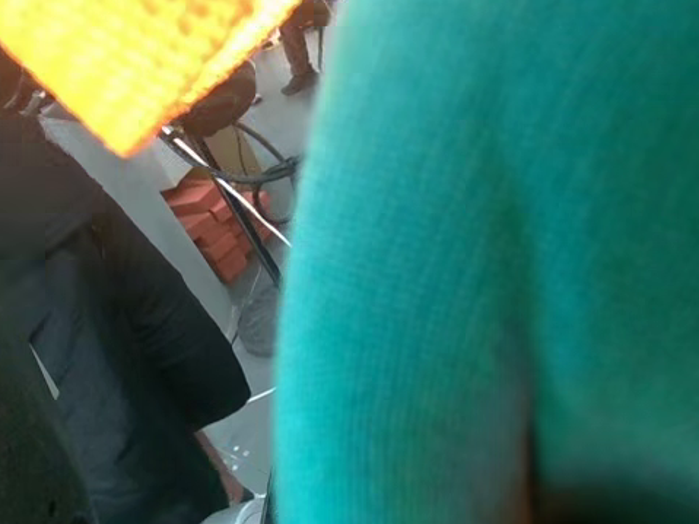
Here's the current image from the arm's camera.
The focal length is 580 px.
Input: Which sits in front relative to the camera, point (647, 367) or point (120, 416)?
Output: point (647, 367)
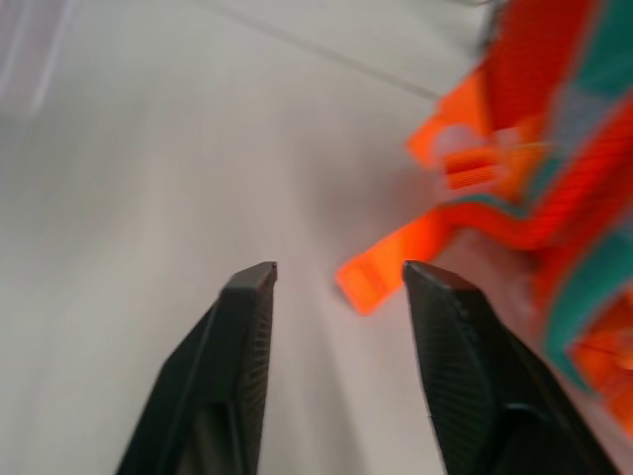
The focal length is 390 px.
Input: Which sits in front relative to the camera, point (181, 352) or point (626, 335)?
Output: point (181, 352)
